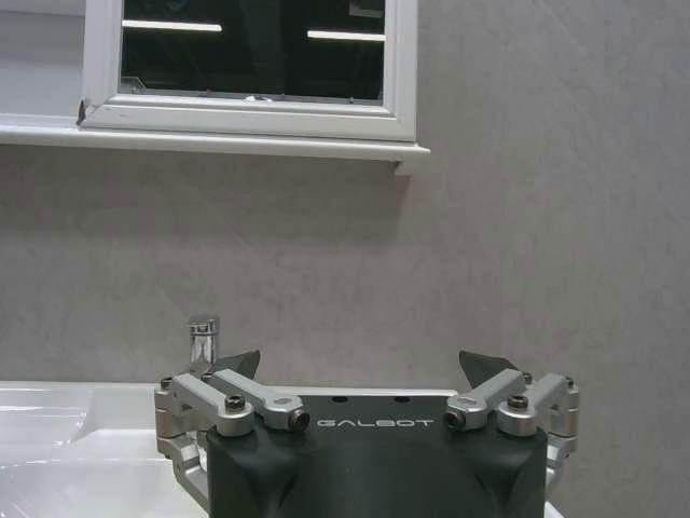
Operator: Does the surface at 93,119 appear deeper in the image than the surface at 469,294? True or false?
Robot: false
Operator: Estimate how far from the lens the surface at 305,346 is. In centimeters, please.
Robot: 69.6
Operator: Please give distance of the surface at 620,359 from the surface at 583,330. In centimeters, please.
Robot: 8.3
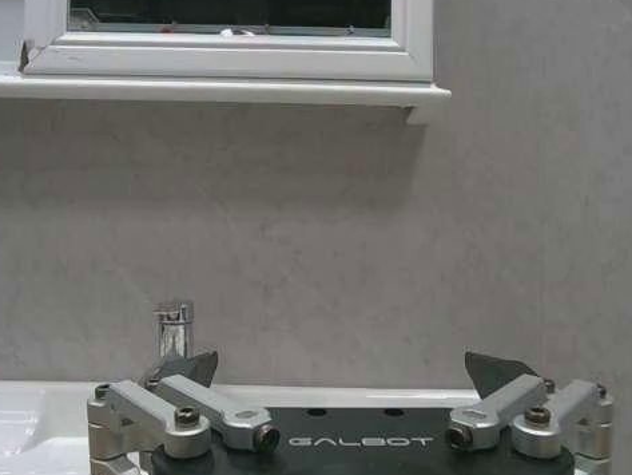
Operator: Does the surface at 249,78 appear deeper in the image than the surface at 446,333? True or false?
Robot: false
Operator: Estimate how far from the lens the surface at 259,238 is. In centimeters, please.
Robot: 70.3
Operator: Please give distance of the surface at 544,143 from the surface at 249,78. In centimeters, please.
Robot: 40.8
